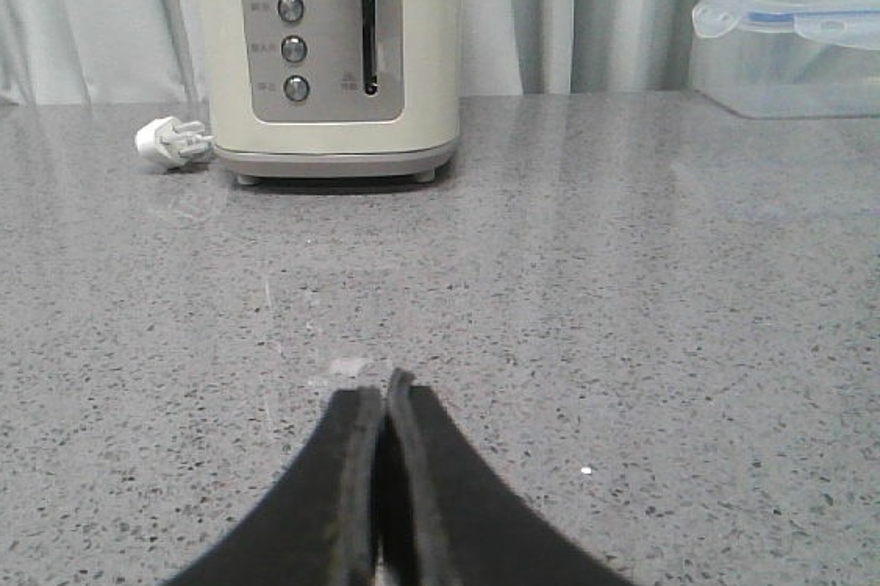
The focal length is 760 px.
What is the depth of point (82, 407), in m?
0.262
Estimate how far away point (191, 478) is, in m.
0.227
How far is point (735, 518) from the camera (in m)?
0.207
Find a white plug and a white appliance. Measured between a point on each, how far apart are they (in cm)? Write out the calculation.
White plug: at (169, 142), depth: about 48.0 cm
White appliance: at (333, 14), depth: about 39.8 cm
Difference across the image: about 12.0 cm
Depth difference = 48.0 - 39.8 = 8.2 cm
Total distance = sqrt(difference across the image^2 + depth difference^2) = sqrt(12.0^2 + 8.2^2) = 14.5 cm
